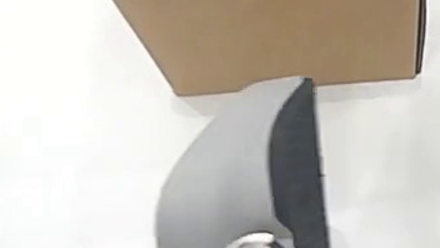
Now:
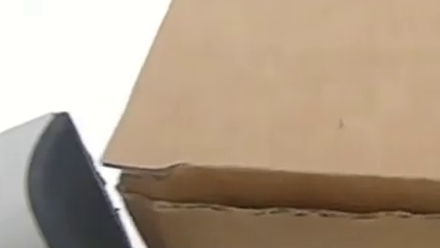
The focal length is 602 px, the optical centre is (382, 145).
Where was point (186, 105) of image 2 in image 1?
out of view
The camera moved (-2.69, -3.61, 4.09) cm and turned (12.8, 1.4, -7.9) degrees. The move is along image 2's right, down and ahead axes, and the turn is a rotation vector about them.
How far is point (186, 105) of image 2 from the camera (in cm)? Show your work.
Same point in image 1: out of view, so can't triangulate
Depth ~ 9.7 cm
